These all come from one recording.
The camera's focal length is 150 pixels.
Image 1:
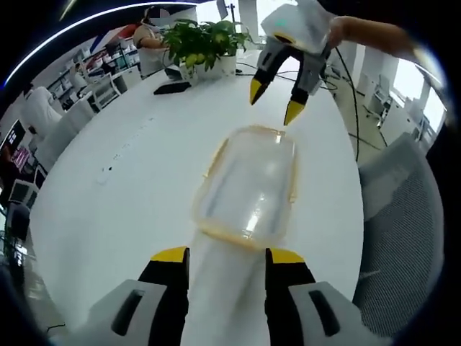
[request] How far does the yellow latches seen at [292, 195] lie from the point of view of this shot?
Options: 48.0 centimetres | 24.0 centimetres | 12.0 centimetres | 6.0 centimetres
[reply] 24.0 centimetres
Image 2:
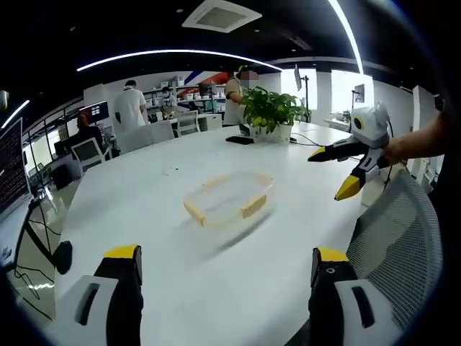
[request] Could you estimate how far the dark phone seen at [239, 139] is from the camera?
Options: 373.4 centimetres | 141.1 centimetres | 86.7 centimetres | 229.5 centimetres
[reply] 86.7 centimetres
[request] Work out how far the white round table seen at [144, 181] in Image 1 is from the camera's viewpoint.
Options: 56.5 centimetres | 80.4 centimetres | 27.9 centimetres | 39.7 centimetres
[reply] 27.9 centimetres
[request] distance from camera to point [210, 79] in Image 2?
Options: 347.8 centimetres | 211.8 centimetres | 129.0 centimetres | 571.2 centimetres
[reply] 571.2 centimetres
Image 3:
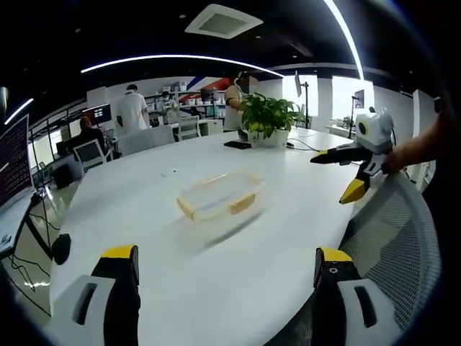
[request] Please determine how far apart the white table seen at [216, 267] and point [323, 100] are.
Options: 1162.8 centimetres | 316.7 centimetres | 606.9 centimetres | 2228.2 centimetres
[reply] 606.9 centimetres
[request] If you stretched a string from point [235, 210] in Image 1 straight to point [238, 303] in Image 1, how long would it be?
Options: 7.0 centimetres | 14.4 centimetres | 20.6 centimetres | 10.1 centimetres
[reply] 14.4 centimetres
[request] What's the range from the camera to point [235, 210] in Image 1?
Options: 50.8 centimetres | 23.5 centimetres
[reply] 23.5 centimetres
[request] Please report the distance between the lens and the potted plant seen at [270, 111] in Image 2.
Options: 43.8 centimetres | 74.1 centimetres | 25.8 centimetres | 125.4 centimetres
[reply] 74.1 centimetres
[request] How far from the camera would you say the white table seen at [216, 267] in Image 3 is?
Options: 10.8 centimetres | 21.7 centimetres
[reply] 21.7 centimetres
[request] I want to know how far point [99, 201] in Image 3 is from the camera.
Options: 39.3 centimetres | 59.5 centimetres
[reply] 39.3 centimetres
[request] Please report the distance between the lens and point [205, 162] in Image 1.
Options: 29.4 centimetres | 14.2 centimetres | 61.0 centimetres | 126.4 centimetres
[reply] 29.4 centimetres
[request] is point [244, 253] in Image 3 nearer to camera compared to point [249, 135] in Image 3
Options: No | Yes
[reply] Yes
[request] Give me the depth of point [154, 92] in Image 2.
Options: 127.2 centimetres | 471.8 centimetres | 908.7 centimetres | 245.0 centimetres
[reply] 471.8 centimetres
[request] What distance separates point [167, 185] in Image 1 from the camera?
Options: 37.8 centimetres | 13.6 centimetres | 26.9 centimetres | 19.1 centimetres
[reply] 26.9 centimetres
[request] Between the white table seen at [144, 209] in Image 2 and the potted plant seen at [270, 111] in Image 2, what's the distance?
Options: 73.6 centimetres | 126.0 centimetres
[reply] 73.6 centimetres
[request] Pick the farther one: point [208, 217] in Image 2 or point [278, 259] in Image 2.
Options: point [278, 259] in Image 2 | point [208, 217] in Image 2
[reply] point [208, 217] in Image 2
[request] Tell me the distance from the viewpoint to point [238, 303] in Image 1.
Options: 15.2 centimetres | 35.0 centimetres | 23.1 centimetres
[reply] 15.2 centimetres
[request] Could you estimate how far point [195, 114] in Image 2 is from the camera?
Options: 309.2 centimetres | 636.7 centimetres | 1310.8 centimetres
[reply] 309.2 centimetres
